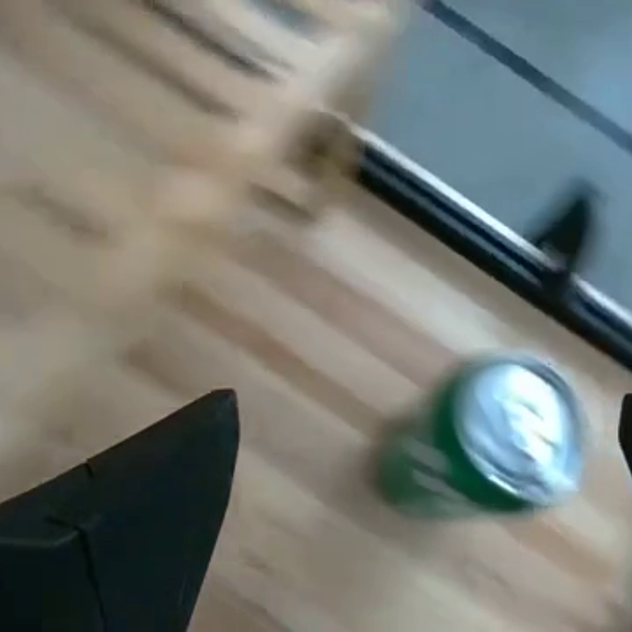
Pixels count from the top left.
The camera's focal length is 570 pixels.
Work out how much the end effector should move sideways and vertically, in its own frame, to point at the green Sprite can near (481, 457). right by 2.3 cm and down by 6.8 cm
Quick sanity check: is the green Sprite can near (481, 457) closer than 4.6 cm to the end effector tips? no
